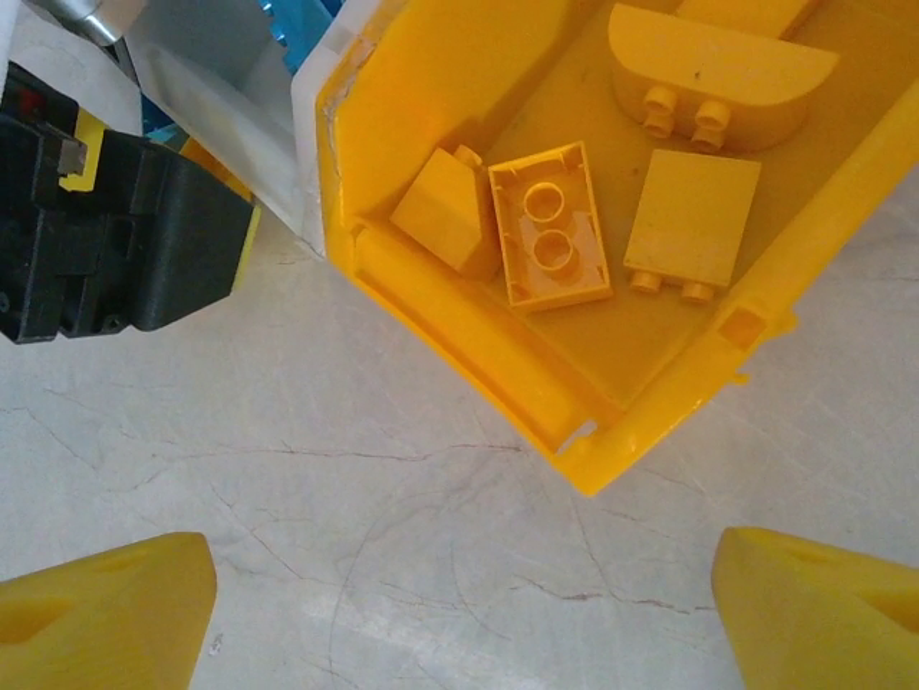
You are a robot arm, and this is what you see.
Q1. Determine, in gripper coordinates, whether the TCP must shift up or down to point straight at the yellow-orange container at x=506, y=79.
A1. The gripper should go up.

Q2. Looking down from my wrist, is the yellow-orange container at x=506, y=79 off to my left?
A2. No

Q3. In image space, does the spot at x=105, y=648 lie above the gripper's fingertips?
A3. No.

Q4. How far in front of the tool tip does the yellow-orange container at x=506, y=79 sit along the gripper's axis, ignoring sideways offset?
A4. It's 14 centimetres.

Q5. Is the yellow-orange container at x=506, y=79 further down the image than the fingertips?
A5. No.

